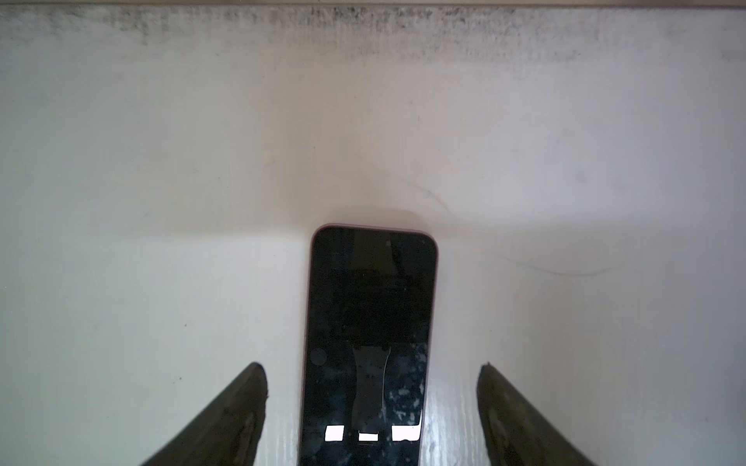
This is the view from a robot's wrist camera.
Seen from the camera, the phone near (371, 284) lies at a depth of 148 mm.
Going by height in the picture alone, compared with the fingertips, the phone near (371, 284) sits higher.
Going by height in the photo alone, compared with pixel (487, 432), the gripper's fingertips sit higher.
